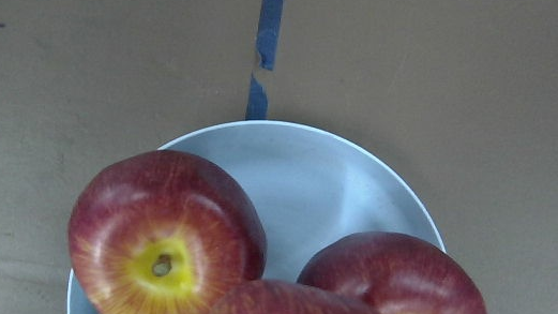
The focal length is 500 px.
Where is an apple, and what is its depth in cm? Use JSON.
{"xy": [167, 234], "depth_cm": 17.7}
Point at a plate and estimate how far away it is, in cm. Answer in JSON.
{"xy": [317, 190], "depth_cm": 23.8}
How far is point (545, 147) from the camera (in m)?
0.241
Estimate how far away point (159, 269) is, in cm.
17.9
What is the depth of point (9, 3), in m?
0.233
